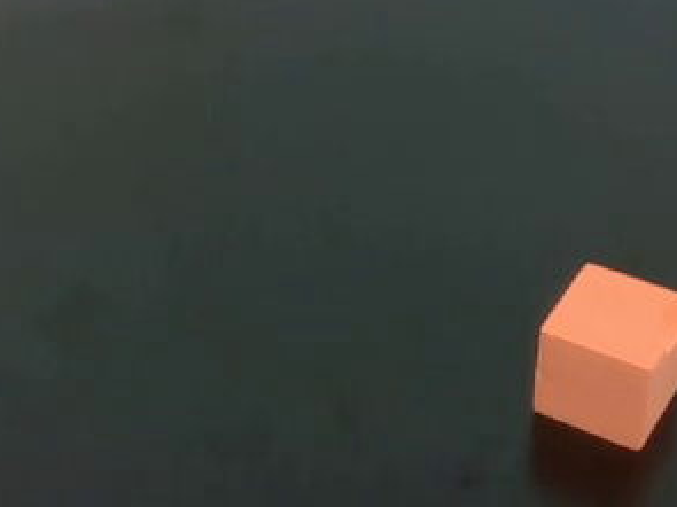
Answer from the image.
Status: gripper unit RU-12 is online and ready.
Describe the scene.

A single orange block sits on a dark, smooth surface, partly cut off by the edge of the view. The rest of the surface is empty. A faint reflection or shadow shows just below the block.

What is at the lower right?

An orange cube

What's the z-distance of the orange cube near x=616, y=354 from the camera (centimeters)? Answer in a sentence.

The z-distance from the camera to the orange cube near x=616, y=354 is 41.9 centimeters.

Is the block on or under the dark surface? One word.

On

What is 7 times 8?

Seven times eight is 56.

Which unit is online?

RU-12

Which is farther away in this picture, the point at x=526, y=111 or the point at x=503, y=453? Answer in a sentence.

Of the two, the point at x=526, y=111 and the point at x=503, y=453, the farther is the point at x=526, y=111.

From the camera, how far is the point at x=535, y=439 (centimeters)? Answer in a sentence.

The z-distance from the camera to the point at x=535, y=439 is 43.5 centimeters.

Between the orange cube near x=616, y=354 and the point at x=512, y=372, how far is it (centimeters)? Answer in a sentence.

The Euclidean distance from the point at x=512, y=372 to the orange cube near x=616, y=354 measures 4.7 centimeters.

